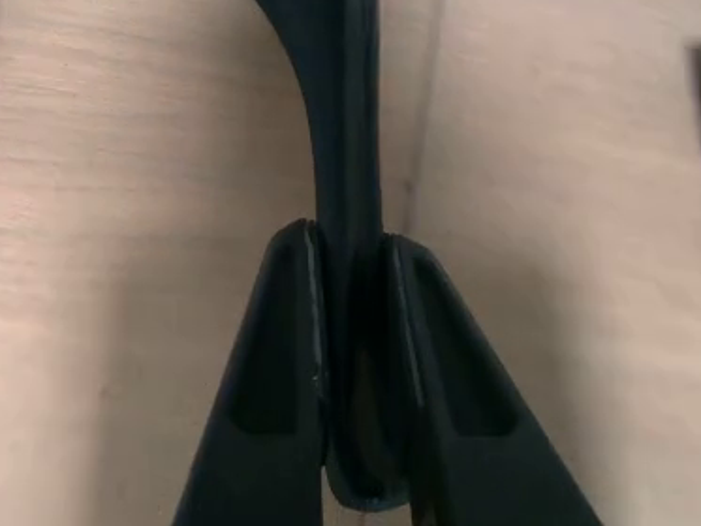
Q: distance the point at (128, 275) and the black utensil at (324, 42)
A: Approximately 6.6 cm.
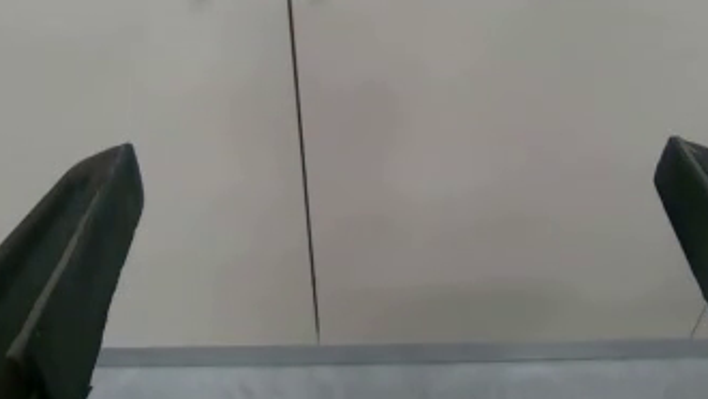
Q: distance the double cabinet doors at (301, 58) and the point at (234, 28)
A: Approximately 5.0 cm.
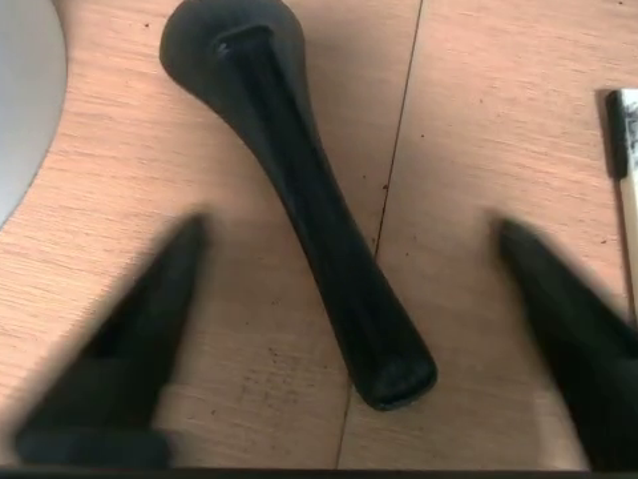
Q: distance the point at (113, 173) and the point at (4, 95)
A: Approximately 3.3 cm.
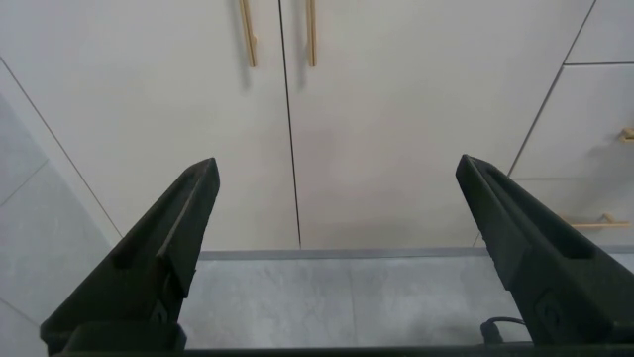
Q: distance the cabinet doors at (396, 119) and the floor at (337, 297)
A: Approximately 44.6 cm.
